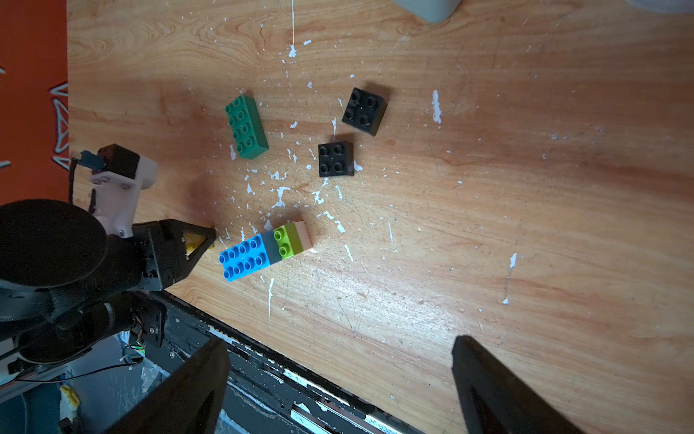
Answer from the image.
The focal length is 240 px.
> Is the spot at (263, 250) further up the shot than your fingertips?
yes
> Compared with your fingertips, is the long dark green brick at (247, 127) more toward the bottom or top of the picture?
top
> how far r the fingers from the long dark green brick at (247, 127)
260 millimetres
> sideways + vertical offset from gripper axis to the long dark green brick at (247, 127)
left 110 millimetres and up 42 millimetres
